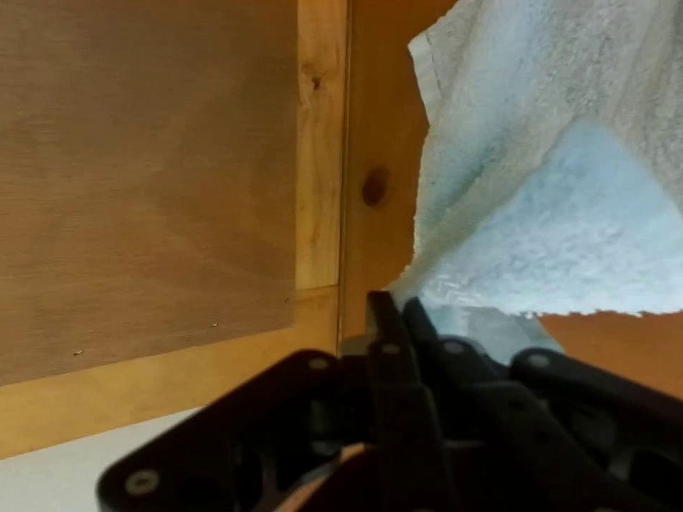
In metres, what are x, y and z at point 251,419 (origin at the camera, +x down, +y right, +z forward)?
(0.031, -0.017, 0.099)

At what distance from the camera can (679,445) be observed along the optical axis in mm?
101

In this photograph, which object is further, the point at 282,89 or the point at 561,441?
the point at 282,89

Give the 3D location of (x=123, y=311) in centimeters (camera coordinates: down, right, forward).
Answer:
(3.4, -13.1, 30.4)

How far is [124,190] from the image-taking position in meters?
0.293

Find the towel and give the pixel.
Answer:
[590,227]

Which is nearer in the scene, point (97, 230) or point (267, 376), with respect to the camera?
point (267, 376)

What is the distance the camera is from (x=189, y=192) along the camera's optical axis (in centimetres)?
31.6

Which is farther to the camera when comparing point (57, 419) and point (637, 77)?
point (57, 419)

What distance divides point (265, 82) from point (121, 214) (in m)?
0.125

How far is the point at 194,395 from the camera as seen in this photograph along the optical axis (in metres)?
0.346

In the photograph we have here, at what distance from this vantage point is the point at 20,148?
0.258m

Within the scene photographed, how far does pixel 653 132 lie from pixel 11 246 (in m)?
0.307

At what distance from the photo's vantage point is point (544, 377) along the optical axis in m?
0.119

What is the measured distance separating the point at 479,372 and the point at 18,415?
0.277 meters

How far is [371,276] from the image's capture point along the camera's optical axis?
0.380 m

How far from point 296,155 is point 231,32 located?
0.288 feet

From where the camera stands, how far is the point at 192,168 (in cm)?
31.5
